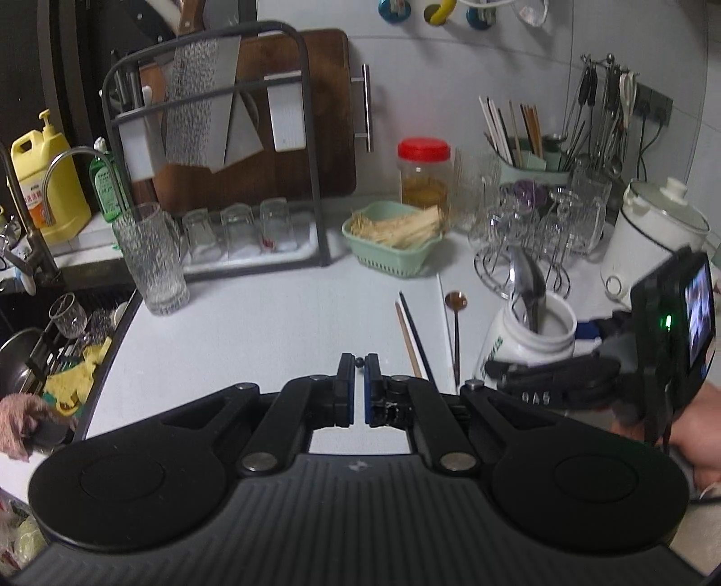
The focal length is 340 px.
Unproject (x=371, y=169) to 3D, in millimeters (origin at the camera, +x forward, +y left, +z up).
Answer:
(626, -24, 223)

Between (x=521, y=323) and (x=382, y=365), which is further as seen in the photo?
(x=382, y=365)

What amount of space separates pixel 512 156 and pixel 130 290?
0.741 metres

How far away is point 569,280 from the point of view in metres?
0.494

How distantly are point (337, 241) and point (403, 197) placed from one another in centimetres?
14.2

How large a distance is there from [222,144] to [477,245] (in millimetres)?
456

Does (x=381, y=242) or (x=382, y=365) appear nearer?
(x=382, y=365)

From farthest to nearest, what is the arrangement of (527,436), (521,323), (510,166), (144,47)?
(510,166)
(144,47)
(521,323)
(527,436)

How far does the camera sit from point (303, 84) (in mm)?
366

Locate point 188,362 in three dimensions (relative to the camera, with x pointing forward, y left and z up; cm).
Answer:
(39.0, 22.2, -10.1)

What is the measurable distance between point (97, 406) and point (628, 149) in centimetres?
118.8

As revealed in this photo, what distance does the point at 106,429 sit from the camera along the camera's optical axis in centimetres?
29.7

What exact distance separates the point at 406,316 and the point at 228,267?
11.63 inches

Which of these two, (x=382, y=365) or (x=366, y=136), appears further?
(x=366, y=136)

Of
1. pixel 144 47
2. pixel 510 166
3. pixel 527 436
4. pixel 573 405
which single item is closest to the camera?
pixel 527 436

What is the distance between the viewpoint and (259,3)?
0.401 m

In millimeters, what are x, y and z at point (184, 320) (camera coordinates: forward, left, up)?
(451, 259, -53)

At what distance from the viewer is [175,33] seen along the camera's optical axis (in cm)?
29.7

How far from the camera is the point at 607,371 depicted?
0.172m

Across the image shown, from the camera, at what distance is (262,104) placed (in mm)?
394

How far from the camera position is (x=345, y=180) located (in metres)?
0.548

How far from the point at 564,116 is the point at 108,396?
3.145ft

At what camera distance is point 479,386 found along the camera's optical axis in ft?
0.313
